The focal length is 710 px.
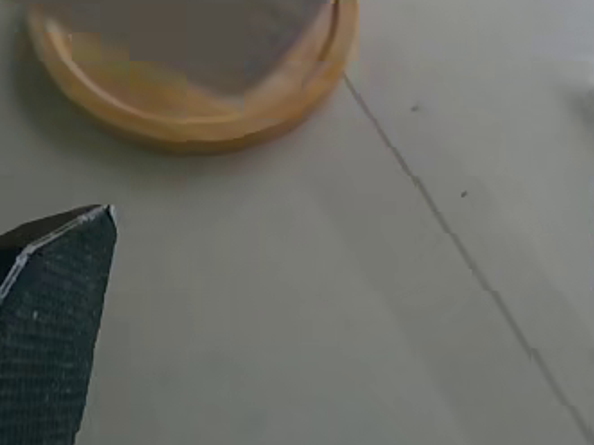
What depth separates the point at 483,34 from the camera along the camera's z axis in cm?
27.6

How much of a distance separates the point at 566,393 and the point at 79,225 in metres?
0.183

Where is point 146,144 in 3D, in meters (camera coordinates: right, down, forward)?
(-0.051, -0.027, 0.240)

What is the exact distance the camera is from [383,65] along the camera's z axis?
0.866ft

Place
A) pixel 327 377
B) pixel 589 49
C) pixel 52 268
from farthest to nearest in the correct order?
pixel 589 49 → pixel 327 377 → pixel 52 268

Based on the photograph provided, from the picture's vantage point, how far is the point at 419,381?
22.4cm

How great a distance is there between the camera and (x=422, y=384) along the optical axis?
223mm

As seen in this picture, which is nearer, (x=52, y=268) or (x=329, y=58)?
(x=52, y=268)

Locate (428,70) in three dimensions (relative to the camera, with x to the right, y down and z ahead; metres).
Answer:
(0.050, -0.058, 0.266)

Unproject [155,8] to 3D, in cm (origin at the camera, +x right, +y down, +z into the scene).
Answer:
(-3.2, -4.8, 15.4)

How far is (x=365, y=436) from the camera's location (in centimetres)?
21.3

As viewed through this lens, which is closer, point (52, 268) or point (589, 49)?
point (52, 268)

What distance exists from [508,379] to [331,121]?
0.342 feet

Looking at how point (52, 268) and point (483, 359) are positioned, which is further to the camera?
point (483, 359)

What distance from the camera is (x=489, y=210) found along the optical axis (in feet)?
0.822

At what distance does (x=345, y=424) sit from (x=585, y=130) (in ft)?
0.471

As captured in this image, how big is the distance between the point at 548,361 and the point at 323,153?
0.329 ft

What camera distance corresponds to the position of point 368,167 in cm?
25.1

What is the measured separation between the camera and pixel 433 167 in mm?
254

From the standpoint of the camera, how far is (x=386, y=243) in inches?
9.54

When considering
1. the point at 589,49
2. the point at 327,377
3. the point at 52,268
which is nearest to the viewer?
the point at 52,268

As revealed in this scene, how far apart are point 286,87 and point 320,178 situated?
0.034 metres

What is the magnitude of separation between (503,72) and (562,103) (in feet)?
0.083
